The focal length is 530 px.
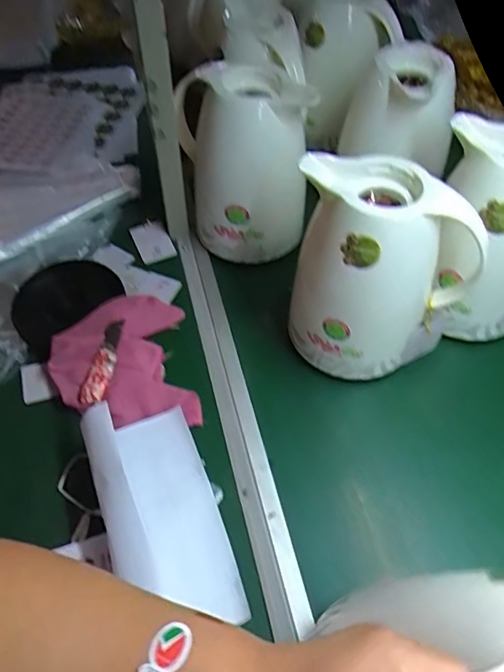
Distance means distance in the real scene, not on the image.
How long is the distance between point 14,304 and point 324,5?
62.8 centimetres

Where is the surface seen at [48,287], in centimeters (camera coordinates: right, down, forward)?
(-27.0, -6.4, 69.6)

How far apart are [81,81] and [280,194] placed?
67.9 centimetres

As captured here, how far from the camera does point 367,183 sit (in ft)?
1.755

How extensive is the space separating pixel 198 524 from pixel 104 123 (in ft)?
2.505

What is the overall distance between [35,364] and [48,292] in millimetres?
105

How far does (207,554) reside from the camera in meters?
0.514

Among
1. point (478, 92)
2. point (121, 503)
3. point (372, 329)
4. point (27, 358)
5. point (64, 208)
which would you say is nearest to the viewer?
point (121, 503)

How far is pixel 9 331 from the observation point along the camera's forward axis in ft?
2.227

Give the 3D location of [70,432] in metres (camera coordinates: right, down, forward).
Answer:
(-0.204, 0.109, 0.592)

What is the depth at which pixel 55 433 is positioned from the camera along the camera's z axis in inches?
23.21

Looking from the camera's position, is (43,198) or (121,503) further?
(43,198)

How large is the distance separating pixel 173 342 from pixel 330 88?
1.662 ft

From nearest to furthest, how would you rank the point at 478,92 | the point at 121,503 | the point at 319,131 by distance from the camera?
the point at 121,503, the point at 319,131, the point at 478,92

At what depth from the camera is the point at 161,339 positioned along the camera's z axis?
26.27 inches

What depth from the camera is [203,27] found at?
889mm

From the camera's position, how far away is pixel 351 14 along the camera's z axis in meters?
0.801

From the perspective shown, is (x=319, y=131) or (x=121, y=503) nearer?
(x=121, y=503)

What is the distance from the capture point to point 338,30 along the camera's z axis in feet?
2.661

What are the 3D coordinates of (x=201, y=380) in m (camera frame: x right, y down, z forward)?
(-0.062, 0.055, 0.649)

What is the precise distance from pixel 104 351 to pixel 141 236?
22.2 cm

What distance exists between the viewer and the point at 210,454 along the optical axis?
23.13 inches

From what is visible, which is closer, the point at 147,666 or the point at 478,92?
the point at 147,666
